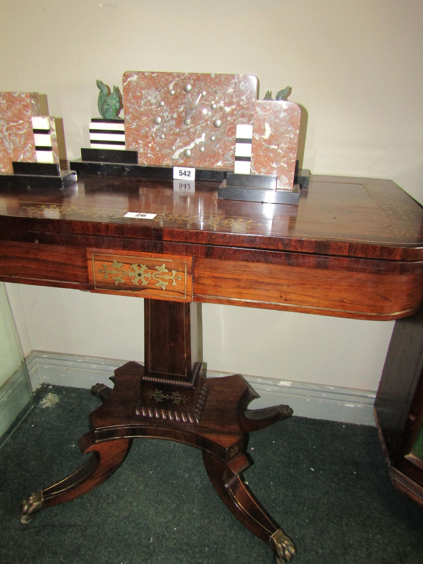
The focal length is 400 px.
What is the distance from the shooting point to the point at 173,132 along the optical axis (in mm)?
1178

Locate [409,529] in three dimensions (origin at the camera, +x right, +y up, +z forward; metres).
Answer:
(0.61, -0.76, 1.25)

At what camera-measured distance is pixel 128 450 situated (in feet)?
4.36

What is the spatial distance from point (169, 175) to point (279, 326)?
0.71 m

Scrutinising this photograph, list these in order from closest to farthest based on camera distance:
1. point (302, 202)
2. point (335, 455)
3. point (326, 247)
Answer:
point (326, 247)
point (302, 202)
point (335, 455)

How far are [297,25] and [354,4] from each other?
0.53 feet

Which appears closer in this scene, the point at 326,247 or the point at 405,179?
the point at 326,247

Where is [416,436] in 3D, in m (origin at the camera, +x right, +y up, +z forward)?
(0.62, -0.47, 1.23)

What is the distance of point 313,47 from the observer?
3.85 ft

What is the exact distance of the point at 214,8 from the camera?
1169 mm

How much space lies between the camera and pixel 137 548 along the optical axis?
1165 millimetres

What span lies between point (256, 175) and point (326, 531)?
1073 millimetres

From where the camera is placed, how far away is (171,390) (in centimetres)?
126

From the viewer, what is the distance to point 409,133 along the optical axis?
1.23 m

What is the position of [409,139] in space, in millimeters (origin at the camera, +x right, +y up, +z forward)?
(613, 443, 1237)

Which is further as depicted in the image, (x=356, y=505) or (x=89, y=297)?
(x=89, y=297)

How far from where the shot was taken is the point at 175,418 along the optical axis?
1.23 meters

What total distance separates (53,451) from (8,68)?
4.39ft

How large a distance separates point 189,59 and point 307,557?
152cm

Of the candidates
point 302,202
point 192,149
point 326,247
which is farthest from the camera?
point 192,149

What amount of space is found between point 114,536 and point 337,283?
39.3 inches

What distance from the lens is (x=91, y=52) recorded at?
1.26m

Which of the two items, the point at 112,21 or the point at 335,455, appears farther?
the point at 335,455
